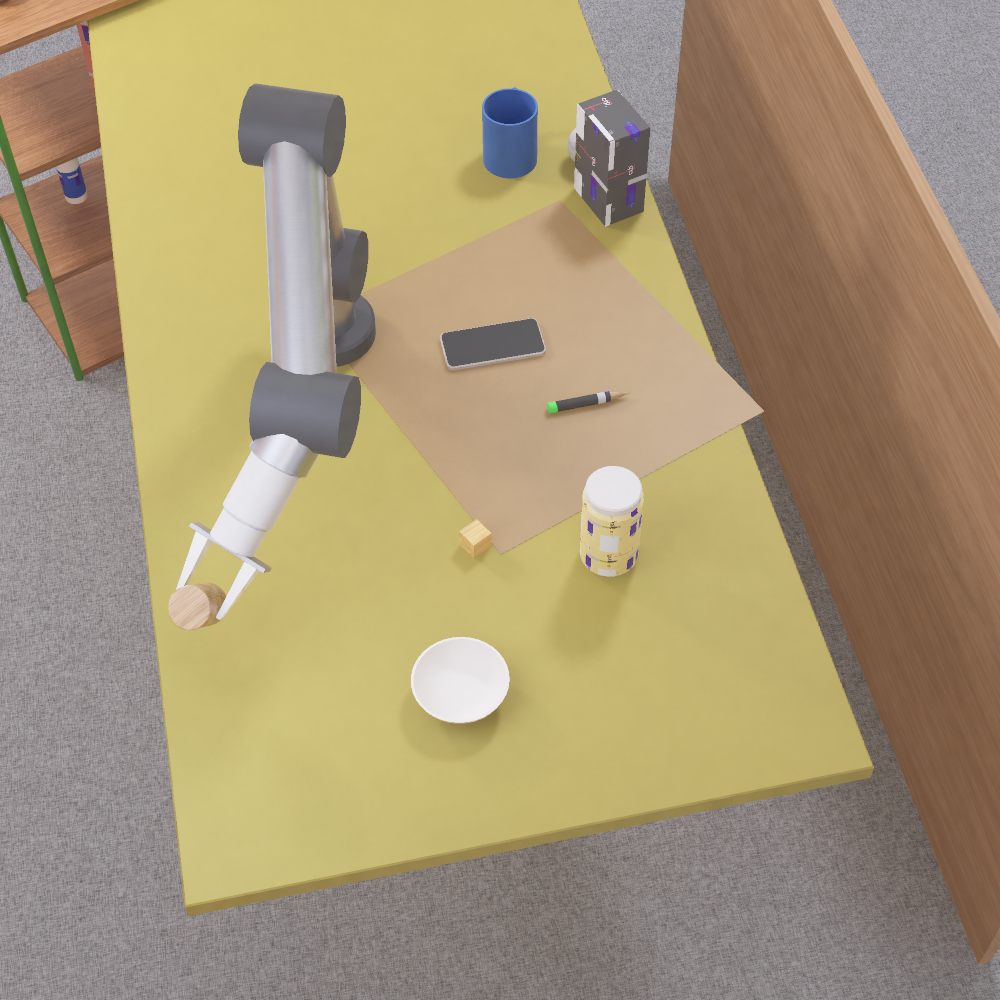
the block at [475, 538] distance from the cylinder at [196, 605]:
38 cm
camera-to-marker at [583, 401] distance:
231 cm
distance from camera to the box at [611, 157]:
242 cm
the cylinder at [196, 605] distance from lens:
198 cm
